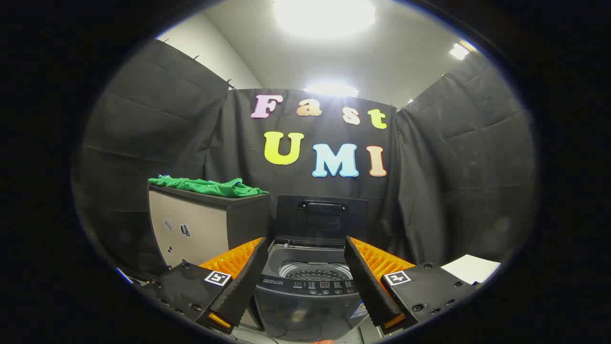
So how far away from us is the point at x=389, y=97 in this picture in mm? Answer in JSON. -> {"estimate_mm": 2320}
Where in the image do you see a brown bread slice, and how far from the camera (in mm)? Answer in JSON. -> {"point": null, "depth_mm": null}
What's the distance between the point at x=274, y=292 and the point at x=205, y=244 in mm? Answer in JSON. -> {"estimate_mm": 241}
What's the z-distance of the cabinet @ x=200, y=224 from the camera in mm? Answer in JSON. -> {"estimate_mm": 317}
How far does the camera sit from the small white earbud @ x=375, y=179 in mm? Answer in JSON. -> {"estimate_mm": null}
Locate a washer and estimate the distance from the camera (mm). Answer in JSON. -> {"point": [310, 286], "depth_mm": 350}
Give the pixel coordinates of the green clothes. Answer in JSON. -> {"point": [209, 186]}
